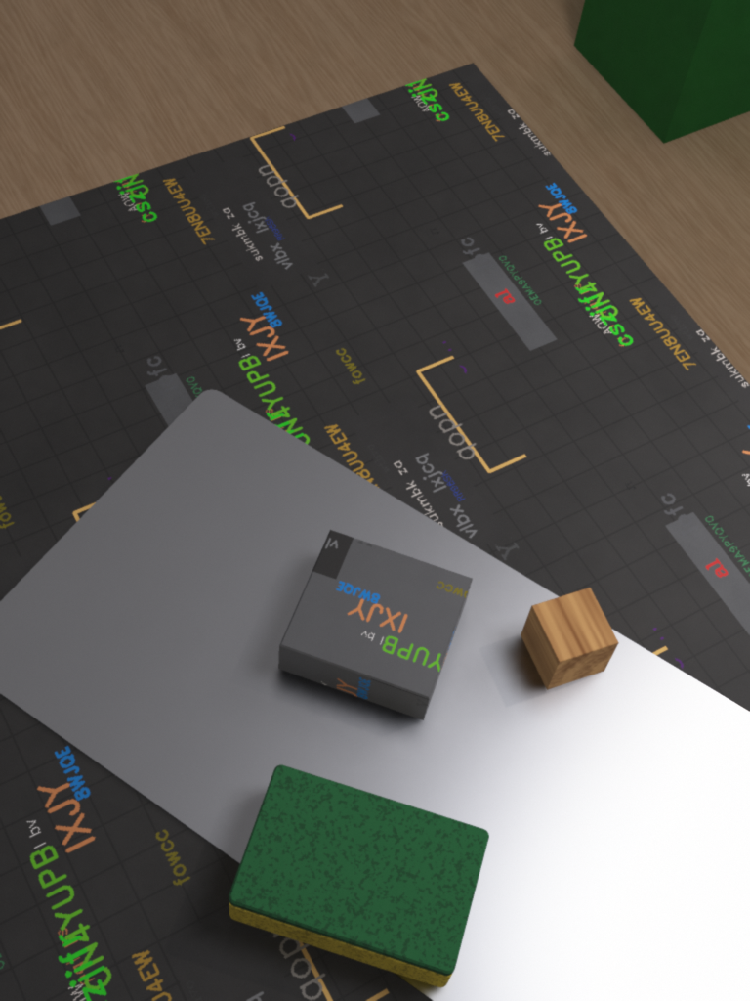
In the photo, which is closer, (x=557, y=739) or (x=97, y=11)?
(x=557, y=739)

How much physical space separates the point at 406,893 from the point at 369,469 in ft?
0.834

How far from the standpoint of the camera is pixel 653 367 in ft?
2.721

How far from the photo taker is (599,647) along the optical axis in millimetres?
682

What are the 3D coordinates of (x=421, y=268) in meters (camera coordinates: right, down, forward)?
(0.030, -0.148, 0.858)

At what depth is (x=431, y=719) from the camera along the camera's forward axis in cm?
69.1

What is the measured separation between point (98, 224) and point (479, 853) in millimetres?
469

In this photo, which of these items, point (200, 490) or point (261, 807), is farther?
point (200, 490)

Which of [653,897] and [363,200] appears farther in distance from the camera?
[363,200]

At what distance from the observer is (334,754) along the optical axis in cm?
67.7

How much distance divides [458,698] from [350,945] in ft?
0.477

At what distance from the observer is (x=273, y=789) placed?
0.634 meters

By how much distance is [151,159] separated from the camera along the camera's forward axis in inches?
81.15

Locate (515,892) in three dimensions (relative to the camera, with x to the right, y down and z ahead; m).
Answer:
(0.067, 0.189, 0.646)

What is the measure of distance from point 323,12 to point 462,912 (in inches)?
77.05

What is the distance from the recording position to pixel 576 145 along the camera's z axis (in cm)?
215.2

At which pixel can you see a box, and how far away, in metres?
(374, 624), 0.686 metres

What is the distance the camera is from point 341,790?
0.636 metres

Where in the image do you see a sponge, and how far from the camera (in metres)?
[359,876], 0.615 metres
